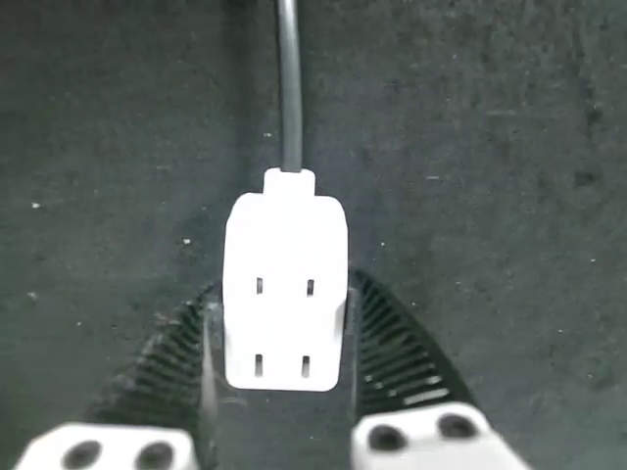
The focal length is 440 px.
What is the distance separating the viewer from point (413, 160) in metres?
0.14

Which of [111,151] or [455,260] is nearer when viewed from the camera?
[111,151]

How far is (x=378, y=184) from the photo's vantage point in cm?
13.8

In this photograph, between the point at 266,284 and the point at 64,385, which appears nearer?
the point at 266,284

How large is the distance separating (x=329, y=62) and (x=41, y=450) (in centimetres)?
10.6

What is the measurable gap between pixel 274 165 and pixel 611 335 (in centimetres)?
16.2

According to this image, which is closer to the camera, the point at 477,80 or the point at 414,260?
the point at 477,80

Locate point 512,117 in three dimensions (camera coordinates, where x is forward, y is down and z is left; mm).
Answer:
(136, -34, -62)

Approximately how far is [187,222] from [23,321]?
0.200 ft

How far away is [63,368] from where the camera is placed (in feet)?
0.49

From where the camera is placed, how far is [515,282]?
16.6 cm

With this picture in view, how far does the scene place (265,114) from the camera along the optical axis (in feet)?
0.40

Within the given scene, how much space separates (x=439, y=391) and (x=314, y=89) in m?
0.08

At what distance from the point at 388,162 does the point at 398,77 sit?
2.4 centimetres

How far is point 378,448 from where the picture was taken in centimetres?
7.6

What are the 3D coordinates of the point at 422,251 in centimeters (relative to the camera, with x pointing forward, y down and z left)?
(15.2, 0.8, -3.9)

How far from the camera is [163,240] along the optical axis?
0.13m

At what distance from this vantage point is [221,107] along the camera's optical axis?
120mm

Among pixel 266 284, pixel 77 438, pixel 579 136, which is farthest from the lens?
pixel 579 136

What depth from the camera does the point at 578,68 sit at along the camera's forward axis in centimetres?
13.2

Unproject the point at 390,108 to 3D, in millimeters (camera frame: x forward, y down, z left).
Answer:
(128, -35, -24)

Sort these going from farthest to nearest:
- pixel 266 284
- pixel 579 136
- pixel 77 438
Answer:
pixel 579 136, pixel 266 284, pixel 77 438
